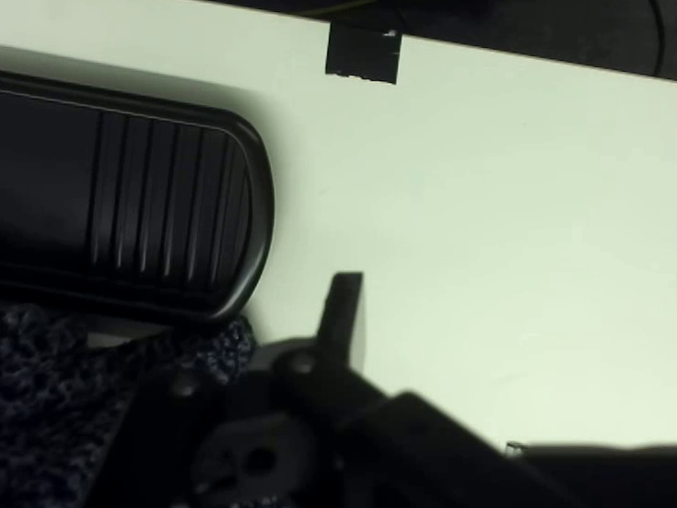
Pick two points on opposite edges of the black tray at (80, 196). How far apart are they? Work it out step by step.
Actual span: about 15.3 cm
Opposite edges: (59, 307), (97, 88)
Span in pixels = sqrt((97 - 59)^2 + (307 - 88)^2) = 222 px
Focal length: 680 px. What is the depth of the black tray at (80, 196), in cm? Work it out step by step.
Distance from the camera = focal length * actual span / span in pixels = 680 * 15.3 / 222 = 46.9 cm
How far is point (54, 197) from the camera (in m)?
0.480
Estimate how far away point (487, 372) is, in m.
0.505
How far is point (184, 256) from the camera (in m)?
0.485
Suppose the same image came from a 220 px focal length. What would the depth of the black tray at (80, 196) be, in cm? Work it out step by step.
Distance from the camera = focal length * actual span / span in pixels = 220 * 15.3 / 222 = 15.2 cm
